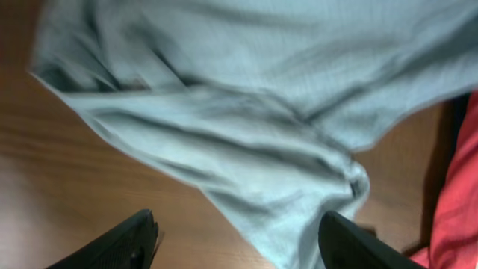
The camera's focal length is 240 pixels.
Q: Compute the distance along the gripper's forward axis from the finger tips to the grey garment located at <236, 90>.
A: 15.2 cm.
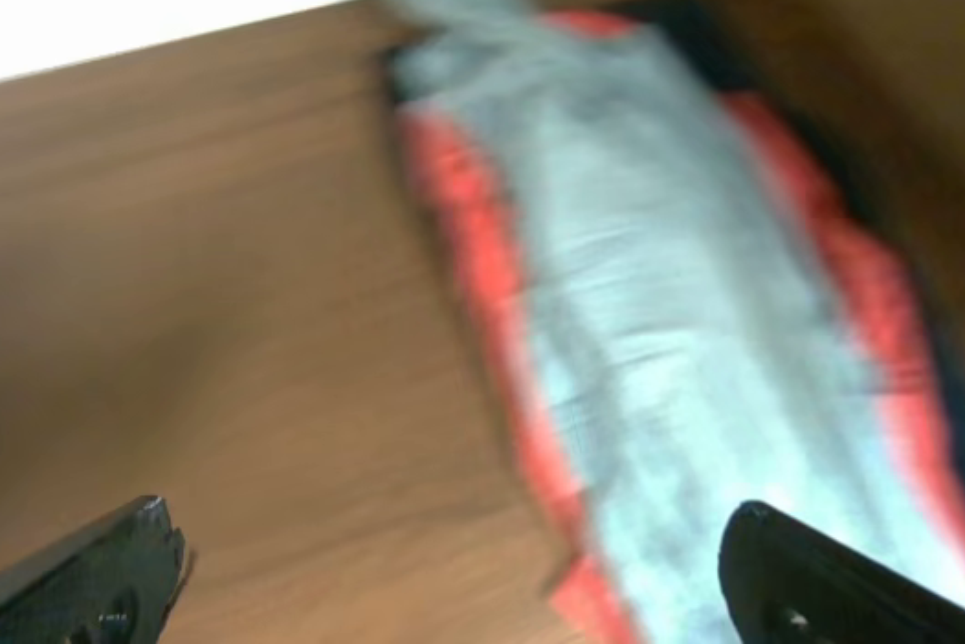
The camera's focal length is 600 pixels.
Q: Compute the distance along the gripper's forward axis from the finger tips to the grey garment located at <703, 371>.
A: 20.9 cm.
